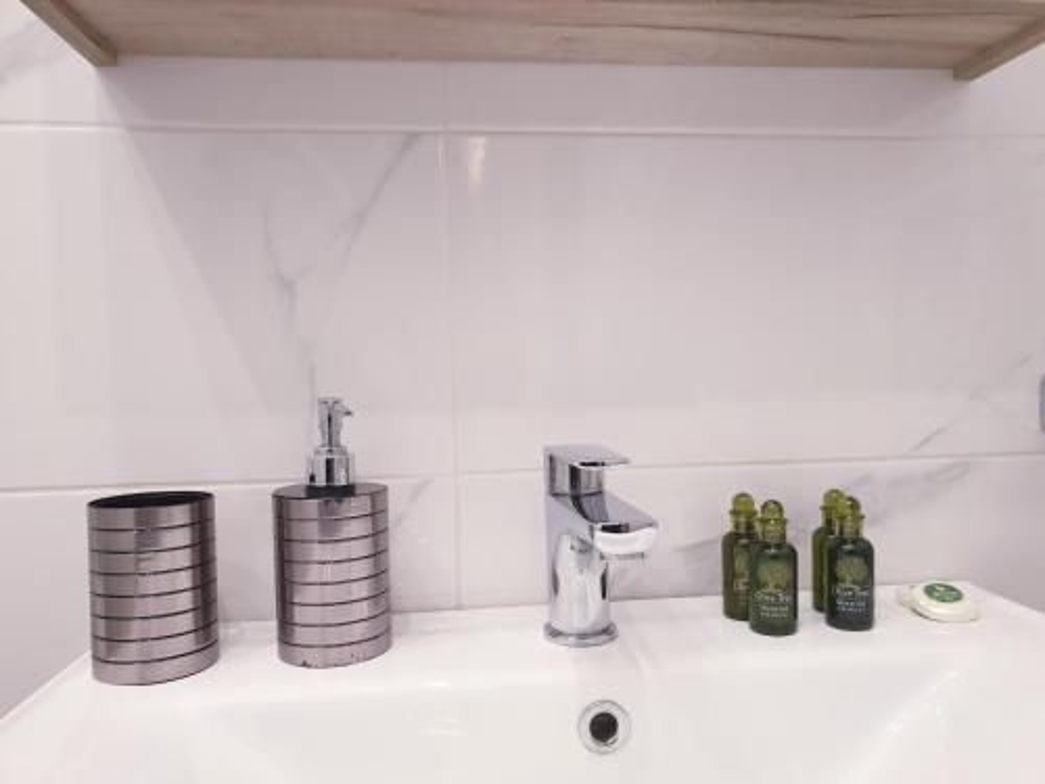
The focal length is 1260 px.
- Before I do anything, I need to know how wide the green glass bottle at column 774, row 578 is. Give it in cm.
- 3.2cm
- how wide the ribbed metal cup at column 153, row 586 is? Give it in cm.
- 8.1cm
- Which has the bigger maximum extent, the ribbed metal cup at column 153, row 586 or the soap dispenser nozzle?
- the ribbed metal cup
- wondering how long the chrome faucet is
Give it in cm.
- 13.8cm
